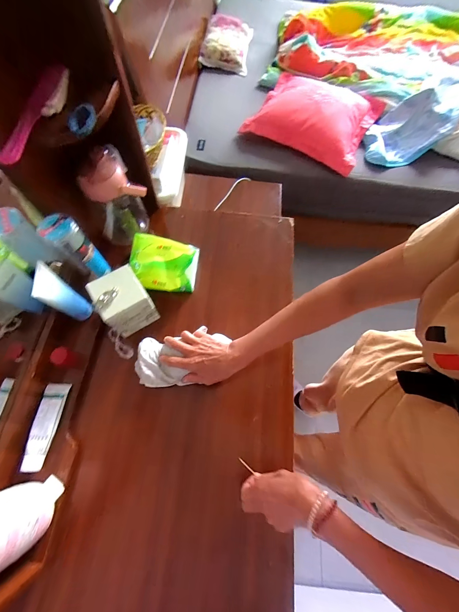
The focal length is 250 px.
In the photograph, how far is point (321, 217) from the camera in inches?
47.77

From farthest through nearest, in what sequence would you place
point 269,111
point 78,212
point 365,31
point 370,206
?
1. point 365,31
2. point 370,206
3. point 269,111
4. point 78,212

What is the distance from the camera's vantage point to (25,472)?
0.389 m

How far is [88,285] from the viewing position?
0.441 meters

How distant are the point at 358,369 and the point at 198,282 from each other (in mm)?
380

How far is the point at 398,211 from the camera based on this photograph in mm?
1164

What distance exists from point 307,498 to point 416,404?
0.185m

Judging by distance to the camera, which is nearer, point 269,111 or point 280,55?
point 269,111

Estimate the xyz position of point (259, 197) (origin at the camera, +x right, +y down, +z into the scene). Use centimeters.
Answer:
(10.9, -39.0, 90.8)

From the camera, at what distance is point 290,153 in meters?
1.034

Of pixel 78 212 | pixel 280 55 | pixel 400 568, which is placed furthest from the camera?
pixel 280 55

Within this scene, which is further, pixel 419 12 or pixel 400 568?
pixel 419 12

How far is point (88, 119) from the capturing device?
0.344 metres

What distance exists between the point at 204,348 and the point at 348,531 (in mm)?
313

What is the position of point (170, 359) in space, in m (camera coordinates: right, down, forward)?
(-0.107, 0.097, 0.460)

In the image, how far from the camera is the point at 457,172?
1046 millimetres

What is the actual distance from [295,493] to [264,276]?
0.430 m

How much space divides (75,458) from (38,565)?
13.2 centimetres

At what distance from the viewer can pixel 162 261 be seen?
0.515m

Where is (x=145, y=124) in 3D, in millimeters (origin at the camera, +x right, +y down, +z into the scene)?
(-217, -468, 648)

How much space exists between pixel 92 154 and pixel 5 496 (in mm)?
545

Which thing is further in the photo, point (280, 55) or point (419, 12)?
point (419, 12)

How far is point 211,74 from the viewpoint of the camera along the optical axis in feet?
4.122
